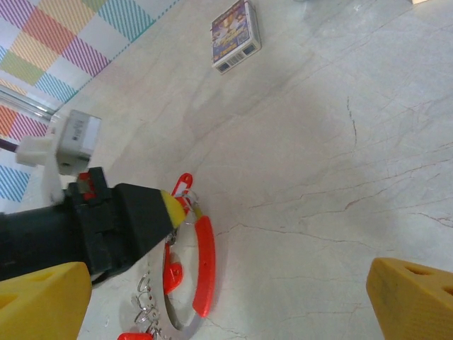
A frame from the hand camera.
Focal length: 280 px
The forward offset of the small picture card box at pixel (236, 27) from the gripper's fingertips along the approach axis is 0.30 m.
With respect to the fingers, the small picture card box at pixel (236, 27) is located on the right.
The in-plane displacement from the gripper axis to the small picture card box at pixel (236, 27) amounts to 0.01 m to the right and 0.08 m up.
